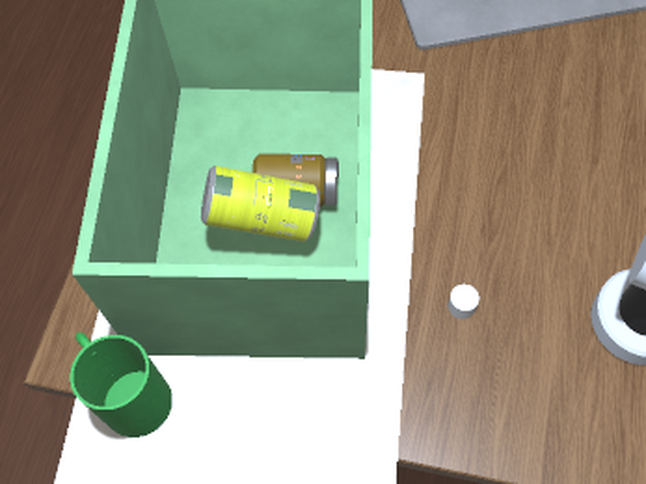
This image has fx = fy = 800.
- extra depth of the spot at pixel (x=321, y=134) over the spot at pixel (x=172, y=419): 15.7 centimetres
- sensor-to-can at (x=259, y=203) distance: 86.5 centimetres
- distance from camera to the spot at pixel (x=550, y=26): 110.2 centimetres
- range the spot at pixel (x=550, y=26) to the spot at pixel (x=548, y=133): 17.9 centimetres
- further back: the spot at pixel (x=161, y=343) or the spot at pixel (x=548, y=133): the spot at pixel (x=548, y=133)
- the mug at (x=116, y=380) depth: 88.8 centimetres
